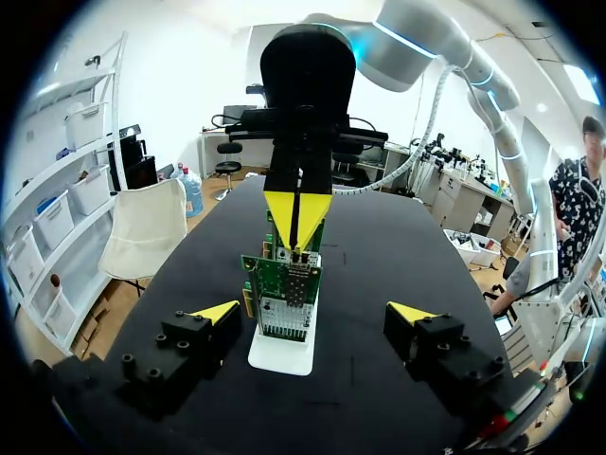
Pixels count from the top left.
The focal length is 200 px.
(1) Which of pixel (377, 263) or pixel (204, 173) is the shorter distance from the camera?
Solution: Pixel (377, 263).
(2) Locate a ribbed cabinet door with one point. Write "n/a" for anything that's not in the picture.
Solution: n/a
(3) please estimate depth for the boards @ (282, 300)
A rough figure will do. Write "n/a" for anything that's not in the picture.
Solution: 17 cm.
